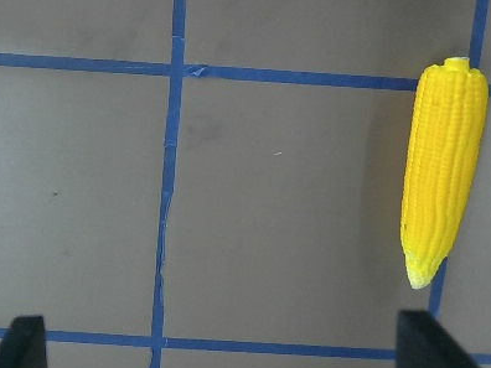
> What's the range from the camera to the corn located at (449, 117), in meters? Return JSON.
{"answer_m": 0.422}
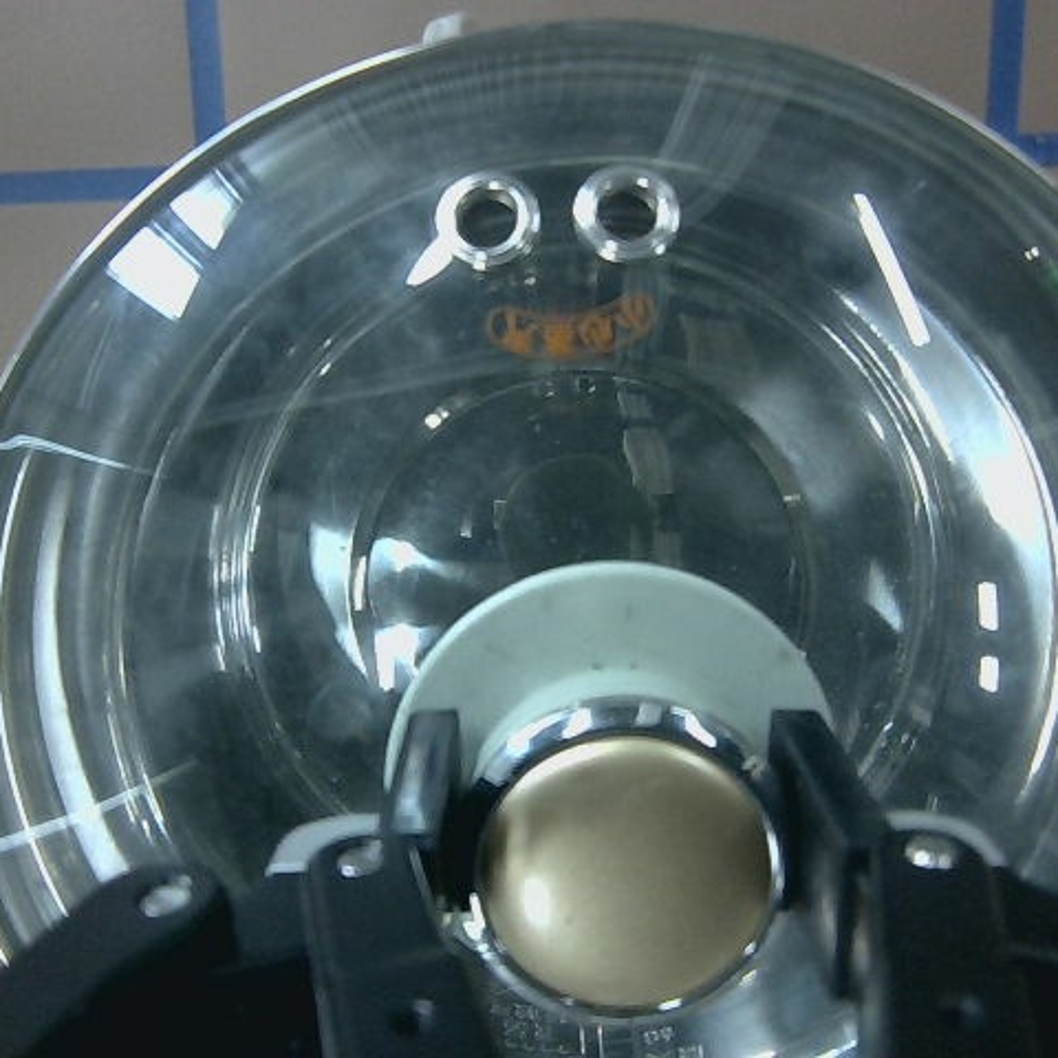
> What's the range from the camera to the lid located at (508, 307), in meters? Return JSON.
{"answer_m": 0.192}
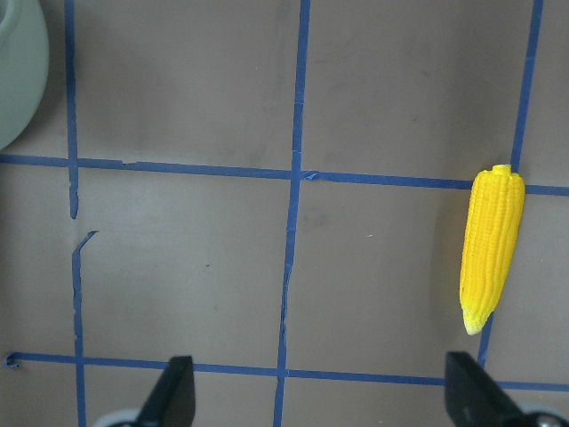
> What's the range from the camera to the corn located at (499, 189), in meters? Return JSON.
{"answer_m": 0.409}
